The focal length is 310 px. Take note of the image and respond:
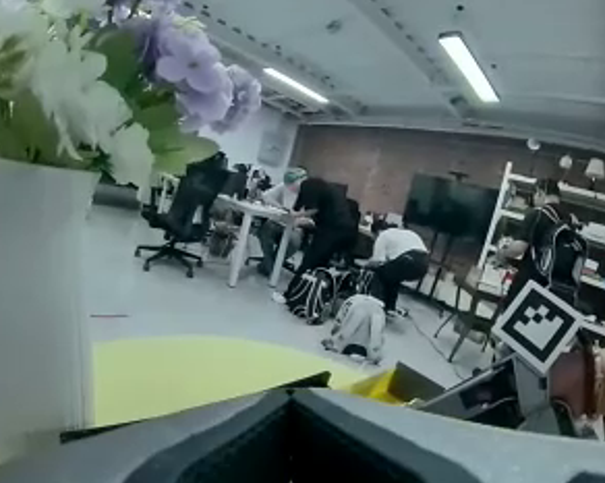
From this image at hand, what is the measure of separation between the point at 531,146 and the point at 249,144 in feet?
13.290

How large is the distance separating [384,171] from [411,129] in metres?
0.800

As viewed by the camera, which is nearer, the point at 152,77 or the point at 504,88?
the point at 152,77

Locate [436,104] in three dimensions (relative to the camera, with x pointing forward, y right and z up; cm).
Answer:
(449.0, 210.9, 212.6)

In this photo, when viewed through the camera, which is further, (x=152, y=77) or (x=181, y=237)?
(x=181, y=237)

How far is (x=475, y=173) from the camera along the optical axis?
409.4 centimetres

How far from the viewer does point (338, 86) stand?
16.170 feet

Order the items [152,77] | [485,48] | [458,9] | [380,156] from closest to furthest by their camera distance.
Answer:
[152,77] < [458,9] < [485,48] < [380,156]

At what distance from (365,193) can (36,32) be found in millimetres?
5247

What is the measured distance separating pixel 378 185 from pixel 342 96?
1639 mm

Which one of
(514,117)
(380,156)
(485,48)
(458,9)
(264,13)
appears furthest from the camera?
(380,156)

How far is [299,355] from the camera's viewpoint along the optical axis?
1.643 feet

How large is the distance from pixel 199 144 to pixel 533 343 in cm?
33.1

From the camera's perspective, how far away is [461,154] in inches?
167.40

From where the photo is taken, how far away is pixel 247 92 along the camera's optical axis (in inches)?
8.67

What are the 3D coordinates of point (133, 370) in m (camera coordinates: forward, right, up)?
(0.340, -0.206, -0.161)

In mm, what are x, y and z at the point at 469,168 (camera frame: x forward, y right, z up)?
(4160, 2392, 1025)

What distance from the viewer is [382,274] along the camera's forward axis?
2826 millimetres

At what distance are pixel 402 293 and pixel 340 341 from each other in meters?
2.603

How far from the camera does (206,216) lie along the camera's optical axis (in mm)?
2747

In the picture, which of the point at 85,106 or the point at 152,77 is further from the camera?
the point at 152,77

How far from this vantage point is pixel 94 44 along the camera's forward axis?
0.461ft

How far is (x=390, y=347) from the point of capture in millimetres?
2459
